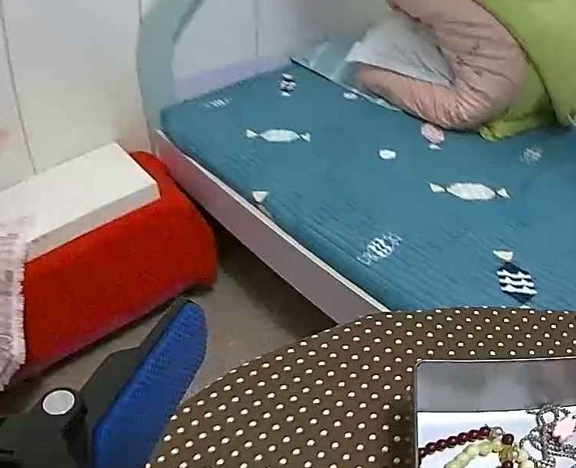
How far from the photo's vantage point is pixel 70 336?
110.6 centimetres

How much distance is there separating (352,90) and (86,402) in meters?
1.44

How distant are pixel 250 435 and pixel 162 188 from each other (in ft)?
3.22

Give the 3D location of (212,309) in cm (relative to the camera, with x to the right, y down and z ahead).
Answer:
(-21.9, 21.3, 133.3)

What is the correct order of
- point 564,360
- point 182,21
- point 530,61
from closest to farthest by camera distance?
point 564,360 < point 530,61 < point 182,21

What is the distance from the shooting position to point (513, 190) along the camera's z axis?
38.28 inches

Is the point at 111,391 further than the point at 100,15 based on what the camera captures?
No

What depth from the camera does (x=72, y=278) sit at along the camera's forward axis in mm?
1050

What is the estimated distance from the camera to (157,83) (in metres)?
1.31

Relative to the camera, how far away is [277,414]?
0.32 m

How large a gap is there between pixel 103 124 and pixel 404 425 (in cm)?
124.6

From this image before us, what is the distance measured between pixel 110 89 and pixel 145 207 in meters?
0.39

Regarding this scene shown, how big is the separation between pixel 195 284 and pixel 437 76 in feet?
2.93

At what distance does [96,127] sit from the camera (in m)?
1.28

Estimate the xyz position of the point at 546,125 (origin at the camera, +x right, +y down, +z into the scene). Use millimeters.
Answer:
(737, -304, 1196)

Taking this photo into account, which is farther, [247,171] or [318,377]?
[247,171]

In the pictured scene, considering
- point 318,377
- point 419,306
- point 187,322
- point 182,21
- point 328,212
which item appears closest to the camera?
point 187,322

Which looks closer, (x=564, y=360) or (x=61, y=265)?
(x=564, y=360)

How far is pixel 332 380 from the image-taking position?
13.39 inches

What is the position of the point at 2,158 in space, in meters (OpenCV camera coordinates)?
(-0.804, -0.170, 1.135)

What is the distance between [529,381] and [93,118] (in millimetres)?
1297

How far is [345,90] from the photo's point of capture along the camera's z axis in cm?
142.3

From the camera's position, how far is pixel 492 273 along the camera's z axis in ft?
2.59
